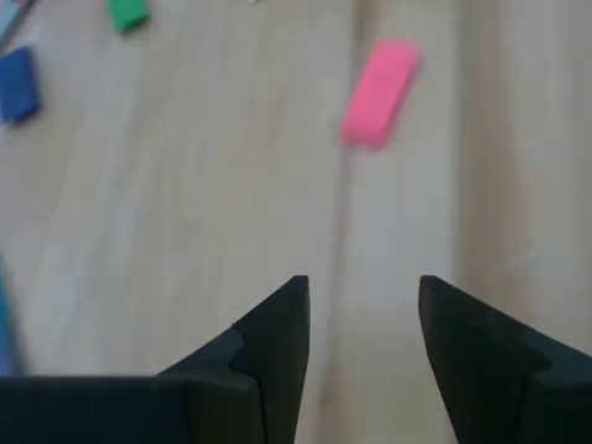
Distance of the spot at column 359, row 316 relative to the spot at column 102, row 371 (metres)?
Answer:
0.110m
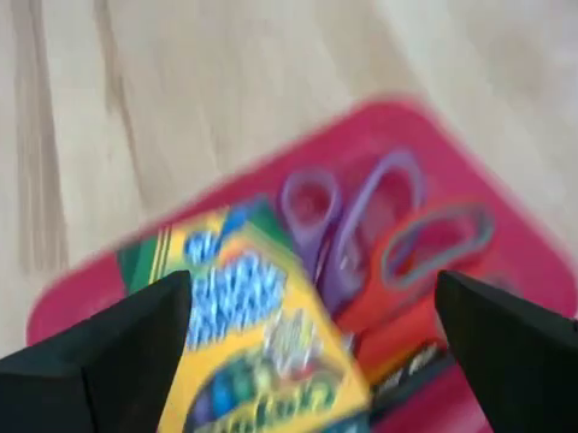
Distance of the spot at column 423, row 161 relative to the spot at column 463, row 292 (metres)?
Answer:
0.125m
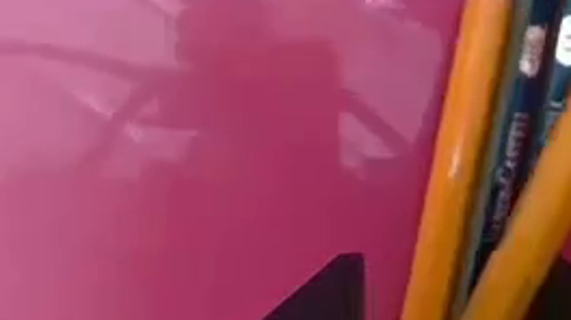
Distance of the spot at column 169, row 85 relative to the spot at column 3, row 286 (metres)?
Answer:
0.045m
